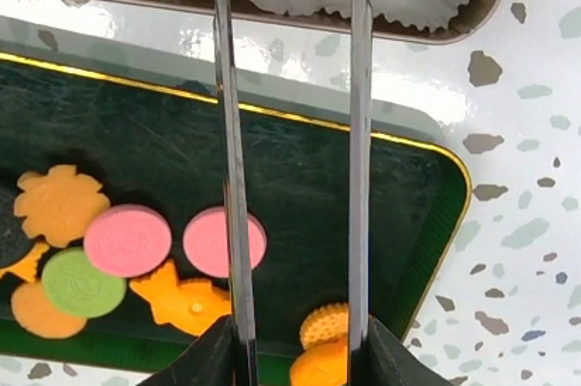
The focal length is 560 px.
gripper aperture needed for the pink cookie at pixel [127, 240] (metres)? Digits only.
0.044
I want to know how far the pink cookie at pixel [127, 240] is from the camera. [metres] Digits only.
0.289
how wide the green round is (metres)? Digits only.
0.044
Tell me the distance from the viewpoint to the green round. [metres] Digits only.
0.308
Compute the depth of the orange fish at pixel [189, 304] in camera coordinates. [metres] Digits only.
0.317
